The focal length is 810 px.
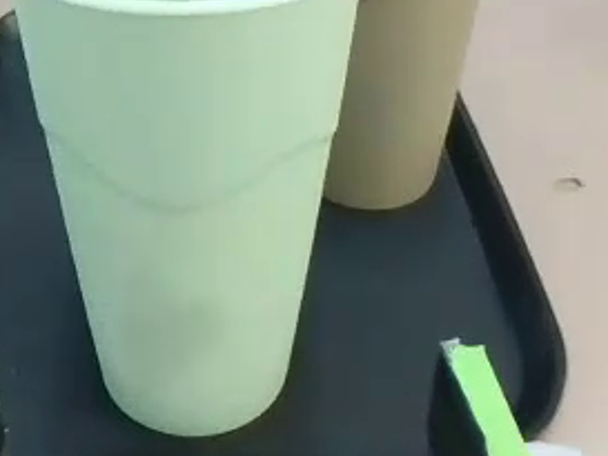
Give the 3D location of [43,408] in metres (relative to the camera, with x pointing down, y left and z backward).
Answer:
(0.063, 0.087, -0.264)

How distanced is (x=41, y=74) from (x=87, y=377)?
135 millimetres

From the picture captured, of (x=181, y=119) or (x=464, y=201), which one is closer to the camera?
(x=181, y=119)

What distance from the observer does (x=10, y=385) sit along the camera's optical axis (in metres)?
0.270

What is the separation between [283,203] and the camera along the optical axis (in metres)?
0.201

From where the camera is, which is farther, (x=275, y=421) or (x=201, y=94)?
(x=275, y=421)

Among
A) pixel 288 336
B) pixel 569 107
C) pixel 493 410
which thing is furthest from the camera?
pixel 569 107

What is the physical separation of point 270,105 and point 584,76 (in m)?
0.347

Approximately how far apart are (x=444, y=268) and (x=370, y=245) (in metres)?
0.032

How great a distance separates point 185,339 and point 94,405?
6.6 cm

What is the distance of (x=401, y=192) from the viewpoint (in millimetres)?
350

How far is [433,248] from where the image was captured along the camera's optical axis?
0.342 meters

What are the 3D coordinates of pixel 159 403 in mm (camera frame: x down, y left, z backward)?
(56, 44, -248)

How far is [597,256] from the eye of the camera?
0.346 meters

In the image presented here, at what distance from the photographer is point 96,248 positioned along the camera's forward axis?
208 mm

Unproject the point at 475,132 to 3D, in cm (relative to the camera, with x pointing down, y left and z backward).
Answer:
(-4.5, -8.4, -38.5)

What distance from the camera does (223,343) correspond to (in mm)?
228

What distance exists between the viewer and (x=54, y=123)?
0.185 meters

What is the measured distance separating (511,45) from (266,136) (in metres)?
0.352

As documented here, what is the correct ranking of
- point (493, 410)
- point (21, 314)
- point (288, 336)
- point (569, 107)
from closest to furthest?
point (493, 410), point (288, 336), point (21, 314), point (569, 107)

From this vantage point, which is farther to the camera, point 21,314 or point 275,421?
point 21,314

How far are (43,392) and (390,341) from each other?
0.127 meters

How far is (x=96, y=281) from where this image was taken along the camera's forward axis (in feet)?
0.720
